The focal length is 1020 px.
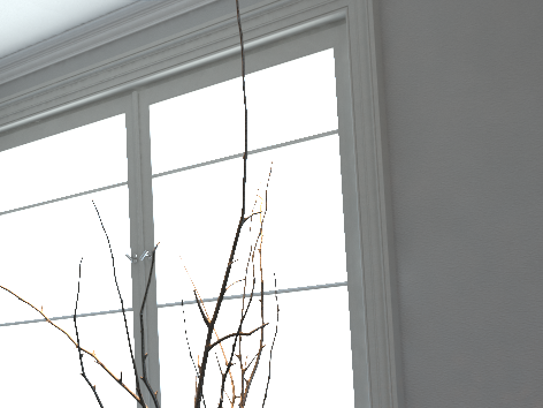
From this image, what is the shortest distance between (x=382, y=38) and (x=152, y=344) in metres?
1.59

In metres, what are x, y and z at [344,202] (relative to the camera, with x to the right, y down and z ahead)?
(0.26, 0.00, 3.73)

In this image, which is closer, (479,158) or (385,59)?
(479,158)

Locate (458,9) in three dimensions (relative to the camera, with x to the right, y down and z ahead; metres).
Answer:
(0.61, -0.63, 3.48)

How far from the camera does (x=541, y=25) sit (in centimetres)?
329

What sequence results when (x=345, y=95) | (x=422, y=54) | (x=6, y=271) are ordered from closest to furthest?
(x=422, y=54) → (x=345, y=95) → (x=6, y=271)

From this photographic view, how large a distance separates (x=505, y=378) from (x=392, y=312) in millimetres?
441

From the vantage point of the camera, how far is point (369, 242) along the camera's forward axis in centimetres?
358

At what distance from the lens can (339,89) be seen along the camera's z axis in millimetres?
3796

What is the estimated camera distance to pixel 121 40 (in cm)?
453

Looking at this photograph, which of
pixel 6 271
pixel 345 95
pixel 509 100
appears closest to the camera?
pixel 509 100

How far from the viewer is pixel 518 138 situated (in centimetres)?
329

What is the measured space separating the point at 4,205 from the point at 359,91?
2.36 meters

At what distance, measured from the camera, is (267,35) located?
3972 millimetres

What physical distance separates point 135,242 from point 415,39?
1540 mm

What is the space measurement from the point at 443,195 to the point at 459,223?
11 cm

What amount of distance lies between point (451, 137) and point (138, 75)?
5.09 ft

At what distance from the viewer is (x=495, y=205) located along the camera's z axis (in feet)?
10.9

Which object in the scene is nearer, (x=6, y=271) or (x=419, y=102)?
(x=419, y=102)

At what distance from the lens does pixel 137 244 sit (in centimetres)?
439

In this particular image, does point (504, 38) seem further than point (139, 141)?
No

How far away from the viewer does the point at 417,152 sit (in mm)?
3519

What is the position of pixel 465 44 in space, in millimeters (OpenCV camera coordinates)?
(629, -517, 3448)
